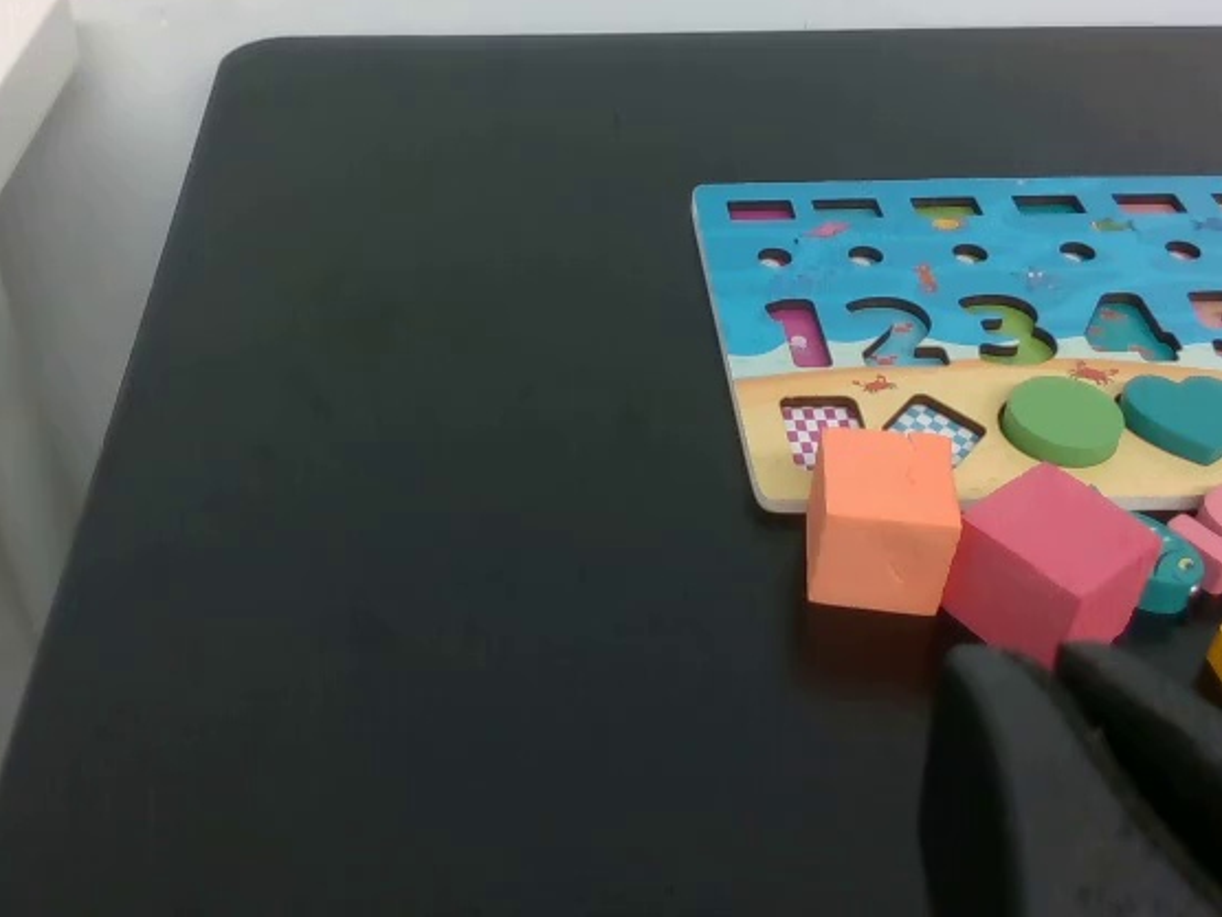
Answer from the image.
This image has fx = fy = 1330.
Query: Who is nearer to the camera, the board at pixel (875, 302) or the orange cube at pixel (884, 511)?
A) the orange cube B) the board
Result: A)
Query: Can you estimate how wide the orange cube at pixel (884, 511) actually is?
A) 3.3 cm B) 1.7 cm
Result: A)
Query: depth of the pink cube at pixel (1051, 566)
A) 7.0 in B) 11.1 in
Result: B)
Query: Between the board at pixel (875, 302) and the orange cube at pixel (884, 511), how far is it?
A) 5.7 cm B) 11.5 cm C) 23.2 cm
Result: B)
